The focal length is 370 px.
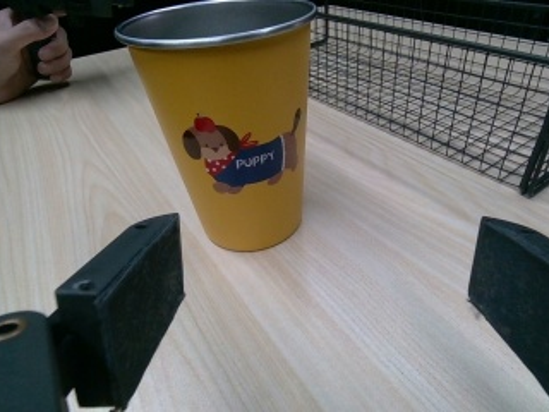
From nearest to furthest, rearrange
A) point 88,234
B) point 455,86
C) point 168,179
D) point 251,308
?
point 251,308 < point 88,234 < point 168,179 < point 455,86

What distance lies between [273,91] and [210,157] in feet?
0.13

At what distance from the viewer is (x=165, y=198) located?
0.25 meters

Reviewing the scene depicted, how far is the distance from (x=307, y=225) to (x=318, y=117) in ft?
0.48

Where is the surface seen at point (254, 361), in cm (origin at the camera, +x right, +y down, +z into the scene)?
(-0.8, 6.4, 15.4)

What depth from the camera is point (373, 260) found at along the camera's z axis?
191 millimetres

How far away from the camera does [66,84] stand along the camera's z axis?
0.47m

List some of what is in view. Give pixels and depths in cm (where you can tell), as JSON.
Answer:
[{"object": "cup", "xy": [227, 129], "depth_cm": 15.3}, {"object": "basket", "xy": [476, 95]}, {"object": "desk", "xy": [373, 284], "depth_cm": 17.8}]

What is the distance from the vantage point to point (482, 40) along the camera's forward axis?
0.47 m

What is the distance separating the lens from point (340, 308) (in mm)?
170

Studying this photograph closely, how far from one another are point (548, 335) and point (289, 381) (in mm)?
98

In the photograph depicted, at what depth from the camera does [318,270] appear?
0.621ft

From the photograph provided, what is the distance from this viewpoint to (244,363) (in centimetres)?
15.4

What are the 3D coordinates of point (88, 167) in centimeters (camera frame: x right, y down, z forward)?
(-14.6, -3.0, 29.8)

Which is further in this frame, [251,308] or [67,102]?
[67,102]

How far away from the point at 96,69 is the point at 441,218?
49.7 cm

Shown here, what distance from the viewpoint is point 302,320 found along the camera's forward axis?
0.17 metres

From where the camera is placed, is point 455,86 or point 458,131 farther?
point 455,86
